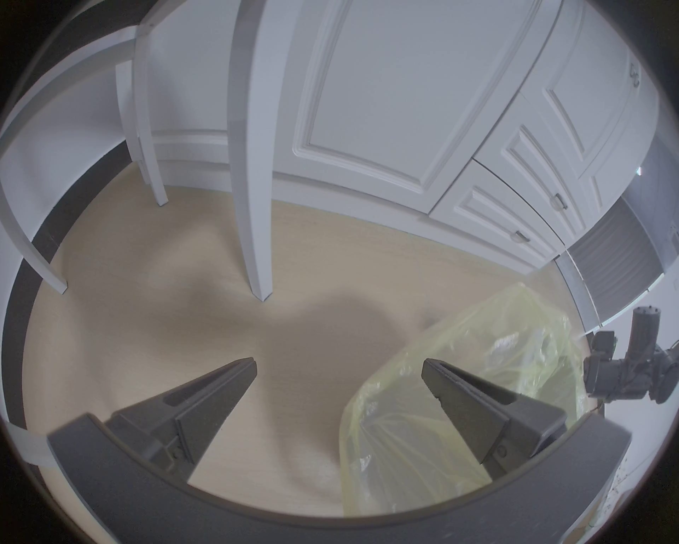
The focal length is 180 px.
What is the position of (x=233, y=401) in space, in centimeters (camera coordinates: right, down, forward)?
(-5.0, 6.1, 6.9)

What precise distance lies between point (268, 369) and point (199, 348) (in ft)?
0.36

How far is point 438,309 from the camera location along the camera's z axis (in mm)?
395

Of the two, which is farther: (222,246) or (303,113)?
(222,246)

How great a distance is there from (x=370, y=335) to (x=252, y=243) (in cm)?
24.6

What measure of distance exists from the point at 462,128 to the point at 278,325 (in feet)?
1.61

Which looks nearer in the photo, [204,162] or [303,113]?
[303,113]

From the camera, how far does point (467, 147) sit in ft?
0.92

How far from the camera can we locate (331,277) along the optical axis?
0.36 m

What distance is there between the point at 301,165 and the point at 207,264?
0.27 metres

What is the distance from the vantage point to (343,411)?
9.10 inches

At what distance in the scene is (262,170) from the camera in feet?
0.40

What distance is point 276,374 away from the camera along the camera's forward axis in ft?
0.78

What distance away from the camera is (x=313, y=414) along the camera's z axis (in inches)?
8.66

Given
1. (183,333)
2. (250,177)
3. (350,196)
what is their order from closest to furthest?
1. (250,177)
2. (183,333)
3. (350,196)

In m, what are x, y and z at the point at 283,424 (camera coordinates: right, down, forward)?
(-0.075, 0.207, 0.201)

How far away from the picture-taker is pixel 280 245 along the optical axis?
36.2 centimetres

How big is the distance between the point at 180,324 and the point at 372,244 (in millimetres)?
420

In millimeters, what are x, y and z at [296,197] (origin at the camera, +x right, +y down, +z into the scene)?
(-102, -183, 423)

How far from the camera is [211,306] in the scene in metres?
0.26

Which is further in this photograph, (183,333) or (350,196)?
(350,196)

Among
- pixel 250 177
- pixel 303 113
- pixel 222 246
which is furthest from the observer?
pixel 222 246

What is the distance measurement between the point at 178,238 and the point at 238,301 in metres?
0.20
